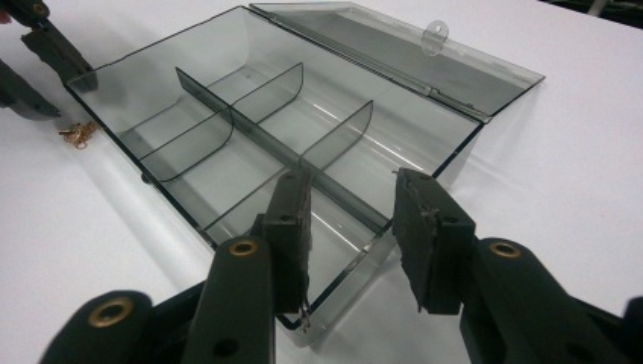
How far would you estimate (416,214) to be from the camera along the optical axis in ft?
0.27

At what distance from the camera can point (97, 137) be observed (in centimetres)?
21.4

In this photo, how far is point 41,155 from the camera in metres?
0.20

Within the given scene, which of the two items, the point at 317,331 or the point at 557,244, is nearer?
the point at 317,331

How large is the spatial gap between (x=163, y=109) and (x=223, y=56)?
0.187 feet

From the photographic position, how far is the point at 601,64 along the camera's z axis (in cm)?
25.2

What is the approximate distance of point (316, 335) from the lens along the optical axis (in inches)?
5.18

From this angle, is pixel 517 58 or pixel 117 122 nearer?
pixel 117 122

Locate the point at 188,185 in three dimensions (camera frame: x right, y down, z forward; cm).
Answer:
(-7.4, 0.2, 18.4)

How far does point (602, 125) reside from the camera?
211 mm

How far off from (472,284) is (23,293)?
0.19 meters

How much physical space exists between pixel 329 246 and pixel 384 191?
1.74 inches

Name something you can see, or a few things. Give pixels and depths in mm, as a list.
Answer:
- jewellery (78, 134): 213 mm
- box (288, 152): 169 mm

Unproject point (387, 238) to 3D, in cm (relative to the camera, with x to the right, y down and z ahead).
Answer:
(2.2, 1.9, 10.9)

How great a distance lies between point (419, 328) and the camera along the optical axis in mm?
137

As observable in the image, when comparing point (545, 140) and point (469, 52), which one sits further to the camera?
point (469, 52)

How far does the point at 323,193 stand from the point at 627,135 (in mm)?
196

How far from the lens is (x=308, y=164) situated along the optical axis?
0.17m
